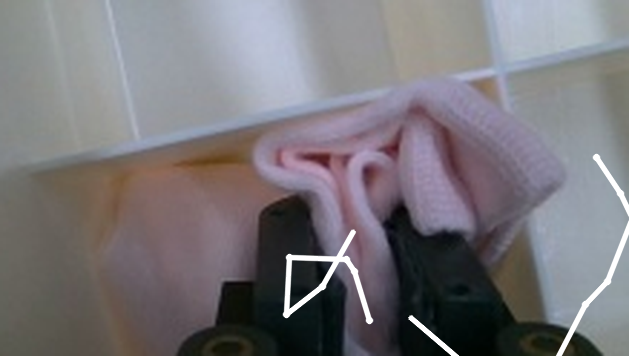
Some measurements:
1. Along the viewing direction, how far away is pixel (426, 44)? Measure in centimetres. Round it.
~14 centimeters.
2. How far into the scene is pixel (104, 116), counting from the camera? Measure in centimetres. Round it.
~13 centimeters.
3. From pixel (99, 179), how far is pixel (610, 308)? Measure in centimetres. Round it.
~11 centimeters.
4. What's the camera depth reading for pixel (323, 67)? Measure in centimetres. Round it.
~13 centimeters.
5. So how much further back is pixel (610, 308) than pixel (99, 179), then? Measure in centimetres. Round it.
~3 centimeters.
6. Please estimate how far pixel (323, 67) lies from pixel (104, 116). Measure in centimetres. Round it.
~5 centimeters.
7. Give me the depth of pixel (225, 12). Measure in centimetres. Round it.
~13 centimeters.
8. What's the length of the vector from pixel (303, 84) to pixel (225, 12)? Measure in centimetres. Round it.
~2 centimeters.
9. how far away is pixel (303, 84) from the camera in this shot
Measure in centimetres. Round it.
~13 centimeters.
